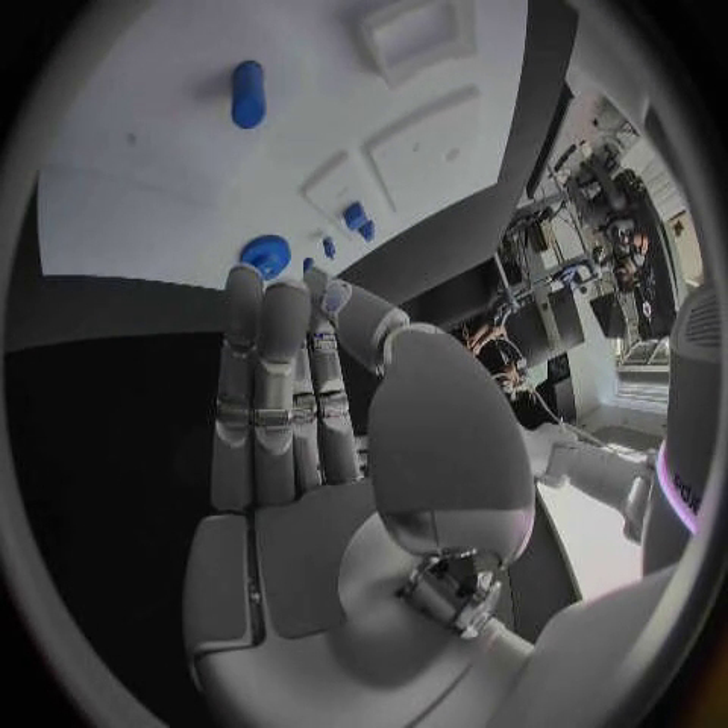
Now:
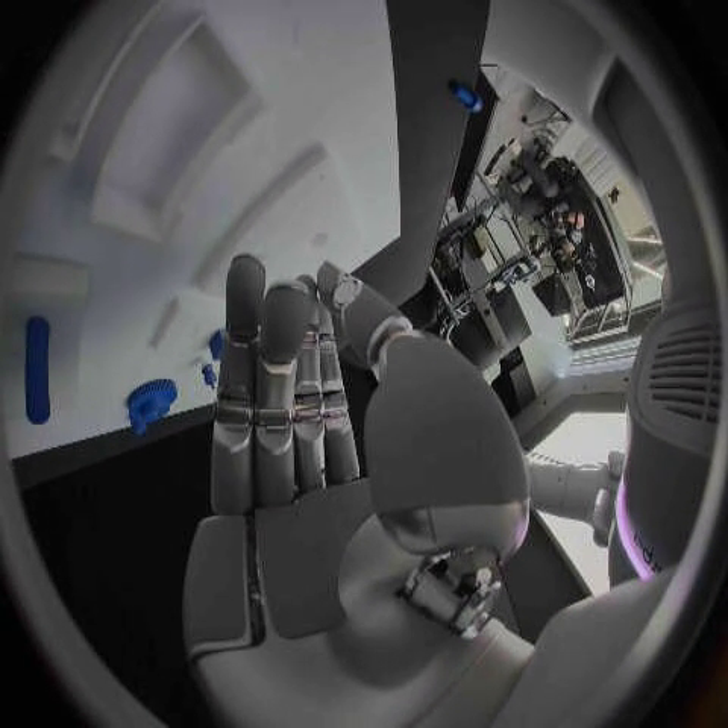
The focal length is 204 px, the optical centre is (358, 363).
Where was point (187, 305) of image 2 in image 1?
[349, 156]
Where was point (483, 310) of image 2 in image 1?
[541, 303]
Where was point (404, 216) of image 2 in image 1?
[503, 164]
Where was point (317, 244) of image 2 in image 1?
[449, 159]
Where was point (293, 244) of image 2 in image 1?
[434, 148]
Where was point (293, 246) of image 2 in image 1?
[434, 149]
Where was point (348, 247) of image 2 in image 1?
[462, 173]
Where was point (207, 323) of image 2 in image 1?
[349, 187]
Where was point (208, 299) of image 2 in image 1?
[365, 161]
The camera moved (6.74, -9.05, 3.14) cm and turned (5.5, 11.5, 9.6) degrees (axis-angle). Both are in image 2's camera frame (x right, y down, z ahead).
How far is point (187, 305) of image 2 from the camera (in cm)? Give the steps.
Same point in image 1: (349, 156)
Lens distortion: too large to triangulate
Depth ≈ 11.8 cm
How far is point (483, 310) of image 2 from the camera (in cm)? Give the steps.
Same point in image 1: (541, 303)
Lens distortion: too large to triangulate
Depth ≈ 109.1 cm
